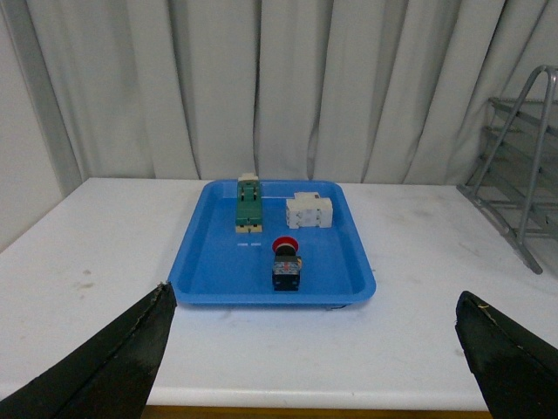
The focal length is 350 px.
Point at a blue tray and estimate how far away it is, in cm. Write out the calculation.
Location: (221, 266)
Edges: (182, 241), (361, 244)
Size in pixels = sqrt((361 - 182)**2 + (244 - 241)**2) = 179 px
True size ~ 26.5 cm
Depth = focal length * true size / size in pixels = 350 * 26.5 / 179 = 51.8 cm
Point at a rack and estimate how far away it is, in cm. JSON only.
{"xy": [534, 174], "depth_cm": 52.8}
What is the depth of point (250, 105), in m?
0.651
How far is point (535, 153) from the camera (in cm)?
51.7
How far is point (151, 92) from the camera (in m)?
0.641
